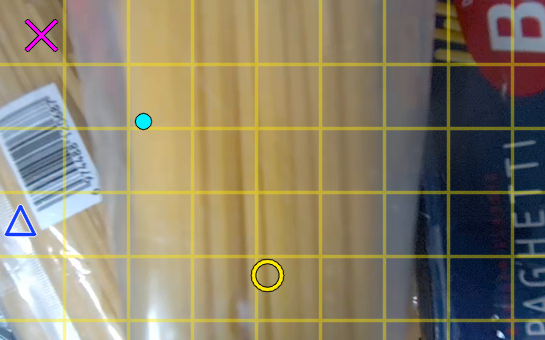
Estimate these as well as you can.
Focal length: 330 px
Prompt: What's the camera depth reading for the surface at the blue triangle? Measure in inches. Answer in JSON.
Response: {"result_in": 4.3}

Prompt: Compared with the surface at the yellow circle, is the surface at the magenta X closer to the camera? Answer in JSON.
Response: {"result": false}

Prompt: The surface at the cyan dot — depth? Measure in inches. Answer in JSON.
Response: {"result_in": 2.5}

